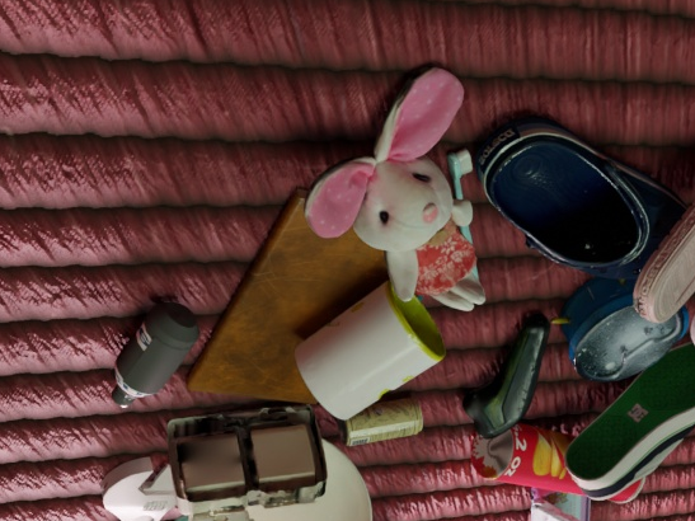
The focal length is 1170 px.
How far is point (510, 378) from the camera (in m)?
1.149
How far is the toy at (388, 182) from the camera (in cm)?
91.1
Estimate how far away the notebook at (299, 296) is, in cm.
102.8
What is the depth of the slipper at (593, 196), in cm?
99.1
